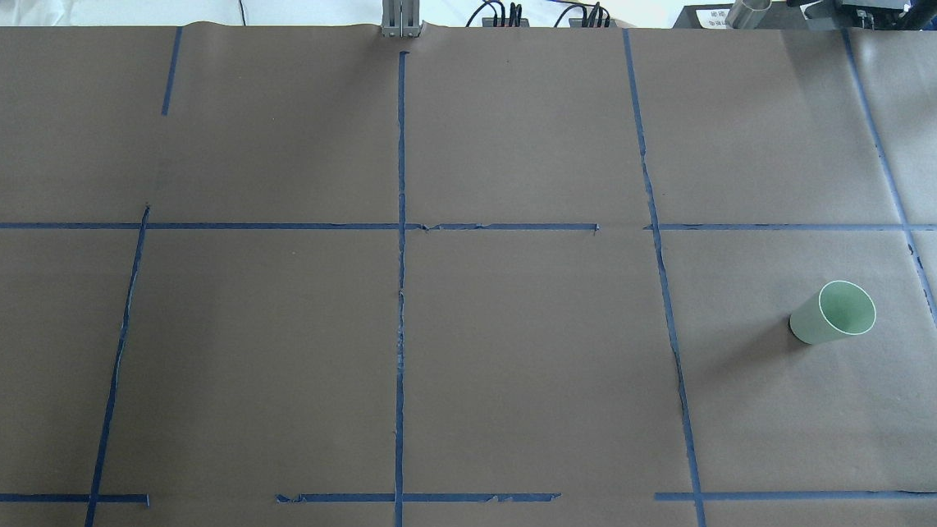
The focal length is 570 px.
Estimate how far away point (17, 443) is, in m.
0.772
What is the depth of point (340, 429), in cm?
78.7
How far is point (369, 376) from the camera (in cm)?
81.4
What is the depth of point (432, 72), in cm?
100.3
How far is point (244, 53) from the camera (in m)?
1.014
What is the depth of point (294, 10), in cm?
119.4
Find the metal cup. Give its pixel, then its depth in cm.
(746, 14), 107.5 cm
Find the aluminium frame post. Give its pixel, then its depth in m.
(400, 18), 0.994 m
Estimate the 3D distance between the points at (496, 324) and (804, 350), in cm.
44.7
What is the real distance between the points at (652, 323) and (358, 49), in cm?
68.5
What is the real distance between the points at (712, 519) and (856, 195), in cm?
58.7
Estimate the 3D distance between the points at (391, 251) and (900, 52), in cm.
99.2
